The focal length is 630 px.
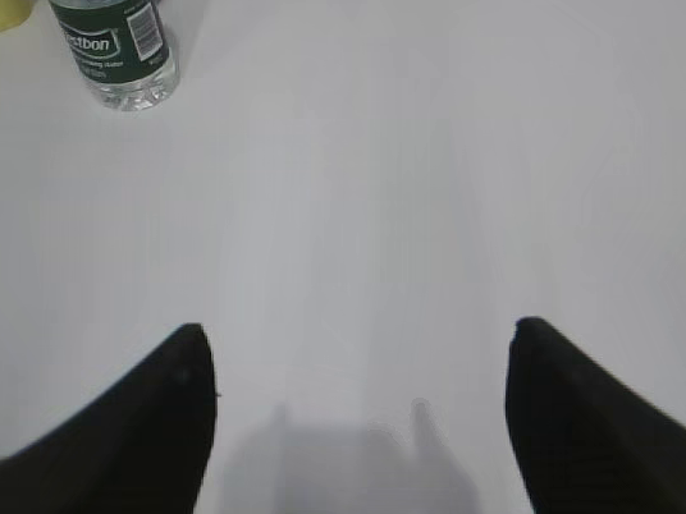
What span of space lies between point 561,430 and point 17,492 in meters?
0.071

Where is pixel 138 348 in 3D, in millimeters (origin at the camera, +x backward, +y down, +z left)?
(-332, 47, 105)

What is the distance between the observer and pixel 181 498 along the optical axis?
0.342 ft

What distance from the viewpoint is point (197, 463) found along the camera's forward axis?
0.112m

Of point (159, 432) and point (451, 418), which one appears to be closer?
point (159, 432)

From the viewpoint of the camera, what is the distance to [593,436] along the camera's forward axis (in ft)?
0.269

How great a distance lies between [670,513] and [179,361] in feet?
0.234

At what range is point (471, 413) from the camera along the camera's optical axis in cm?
30.6

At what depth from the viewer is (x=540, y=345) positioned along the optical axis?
10.3cm

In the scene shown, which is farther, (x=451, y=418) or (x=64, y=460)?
(x=451, y=418)

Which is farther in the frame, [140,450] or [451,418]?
[451,418]

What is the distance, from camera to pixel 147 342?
33.3 centimetres

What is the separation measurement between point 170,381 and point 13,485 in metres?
0.028

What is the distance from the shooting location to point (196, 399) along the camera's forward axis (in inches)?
4.32

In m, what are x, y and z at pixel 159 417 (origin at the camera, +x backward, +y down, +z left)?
(-0.094, 0.023, 0.027)

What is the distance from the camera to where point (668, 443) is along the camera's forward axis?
0.077m

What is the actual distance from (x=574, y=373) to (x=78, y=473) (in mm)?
68

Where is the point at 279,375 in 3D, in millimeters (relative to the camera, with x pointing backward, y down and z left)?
(-321, 60, 32)

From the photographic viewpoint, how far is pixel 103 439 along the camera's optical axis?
8.2 cm

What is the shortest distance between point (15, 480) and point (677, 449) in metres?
0.077
